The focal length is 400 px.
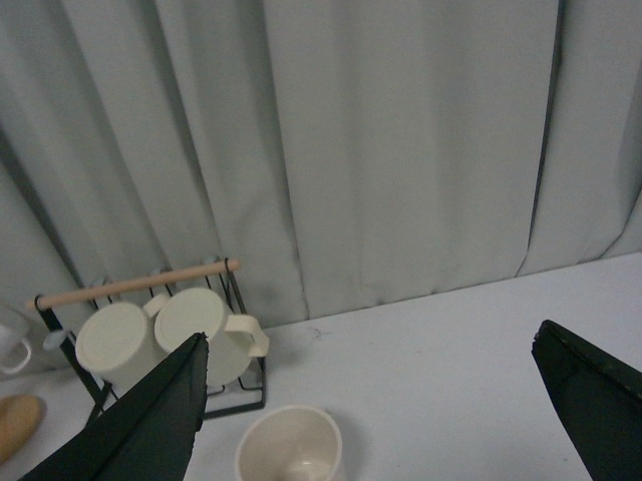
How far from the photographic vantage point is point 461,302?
24.09 inches

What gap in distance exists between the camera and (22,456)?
0.483m

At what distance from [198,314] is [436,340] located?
0.325 m

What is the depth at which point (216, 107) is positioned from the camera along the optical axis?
0.421 metres

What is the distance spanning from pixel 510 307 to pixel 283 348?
1.112 ft

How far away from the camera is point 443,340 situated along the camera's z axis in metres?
0.549

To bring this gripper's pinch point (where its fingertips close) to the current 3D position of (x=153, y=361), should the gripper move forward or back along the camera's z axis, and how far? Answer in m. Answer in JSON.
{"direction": "forward", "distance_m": 0.311}

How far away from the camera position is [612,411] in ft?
0.247

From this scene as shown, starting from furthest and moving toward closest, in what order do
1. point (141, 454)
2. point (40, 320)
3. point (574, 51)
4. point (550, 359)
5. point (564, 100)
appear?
point (40, 320) > point (564, 100) > point (574, 51) > point (550, 359) > point (141, 454)

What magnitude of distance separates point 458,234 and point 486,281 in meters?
0.116

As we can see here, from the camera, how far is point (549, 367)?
9.3 centimetres

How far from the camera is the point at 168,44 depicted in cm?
37.6

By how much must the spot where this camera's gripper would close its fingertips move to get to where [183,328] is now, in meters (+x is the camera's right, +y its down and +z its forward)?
(-0.148, 0.061, 0.302)

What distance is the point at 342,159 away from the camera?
473mm

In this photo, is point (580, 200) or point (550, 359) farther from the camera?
point (580, 200)

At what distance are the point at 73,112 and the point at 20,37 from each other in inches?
2.89

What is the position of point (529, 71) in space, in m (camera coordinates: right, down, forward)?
(0.233, -0.195, 0.444)

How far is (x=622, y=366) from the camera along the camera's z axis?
78 mm

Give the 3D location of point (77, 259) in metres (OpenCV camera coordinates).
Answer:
(-0.320, 0.018, 0.520)

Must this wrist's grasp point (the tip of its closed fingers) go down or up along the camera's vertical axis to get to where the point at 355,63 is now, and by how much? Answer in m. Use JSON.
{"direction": "up", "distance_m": 0.215}

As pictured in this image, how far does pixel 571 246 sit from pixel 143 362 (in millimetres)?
611

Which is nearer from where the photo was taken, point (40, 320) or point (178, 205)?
point (178, 205)

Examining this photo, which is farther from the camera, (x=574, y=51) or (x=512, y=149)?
(x=512, y=149)

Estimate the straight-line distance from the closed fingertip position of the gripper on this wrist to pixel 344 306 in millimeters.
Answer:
526

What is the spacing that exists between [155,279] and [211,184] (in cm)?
12.5

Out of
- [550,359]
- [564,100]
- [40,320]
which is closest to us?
[550,359]

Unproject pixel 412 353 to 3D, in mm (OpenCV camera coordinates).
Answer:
(123, 145, 537)
